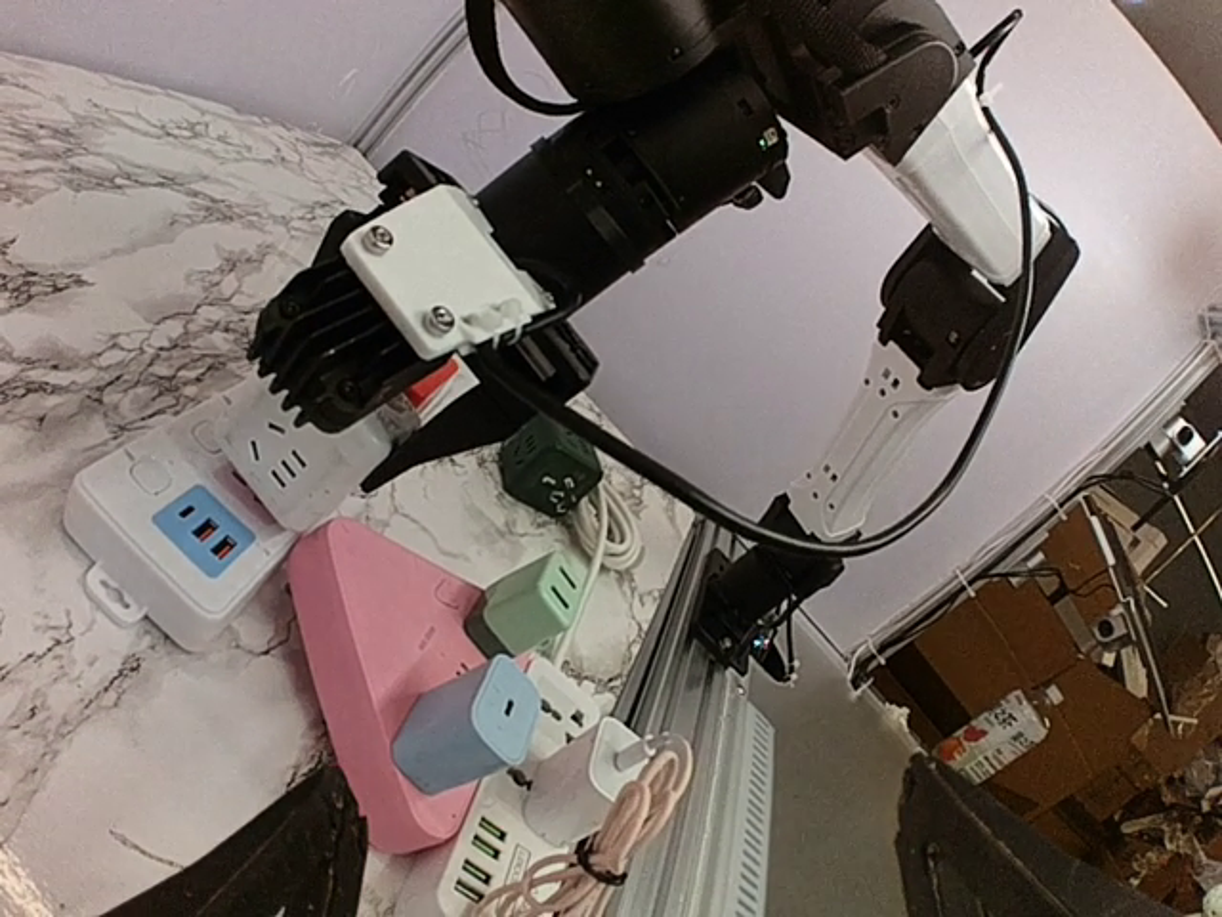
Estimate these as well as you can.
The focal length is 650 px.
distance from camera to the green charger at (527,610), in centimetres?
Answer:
Maybe 27.4 cm.
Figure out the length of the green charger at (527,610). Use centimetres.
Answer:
My estimate is 6.0 cm.
